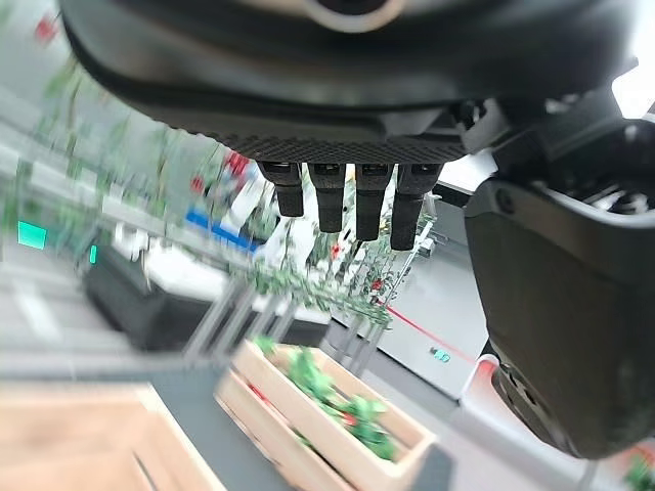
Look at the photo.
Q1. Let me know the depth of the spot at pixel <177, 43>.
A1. About 4.4 cm from the camera.

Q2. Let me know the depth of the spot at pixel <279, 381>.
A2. About 62.6 cm from the camera.

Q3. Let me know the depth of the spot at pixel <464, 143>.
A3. About 6.5 cm from the camera.

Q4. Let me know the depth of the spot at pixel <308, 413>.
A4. About 58.5 cm from the camera.

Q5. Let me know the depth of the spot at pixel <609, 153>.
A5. About 5.3 cm from the camera.

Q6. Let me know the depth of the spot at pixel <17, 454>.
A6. About 31.0 cm from the camera.

